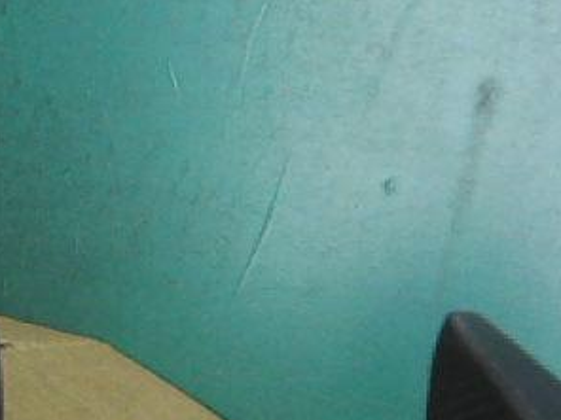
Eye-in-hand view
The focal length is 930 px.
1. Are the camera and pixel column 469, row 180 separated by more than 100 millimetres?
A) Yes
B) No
A
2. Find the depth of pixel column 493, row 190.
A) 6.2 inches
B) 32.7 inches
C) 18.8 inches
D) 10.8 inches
D
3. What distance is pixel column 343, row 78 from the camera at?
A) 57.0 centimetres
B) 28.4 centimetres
B
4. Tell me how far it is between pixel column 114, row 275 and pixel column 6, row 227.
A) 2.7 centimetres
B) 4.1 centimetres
B
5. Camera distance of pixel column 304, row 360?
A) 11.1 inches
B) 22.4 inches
A
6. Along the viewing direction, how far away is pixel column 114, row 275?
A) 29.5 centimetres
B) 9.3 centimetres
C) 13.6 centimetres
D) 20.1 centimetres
A
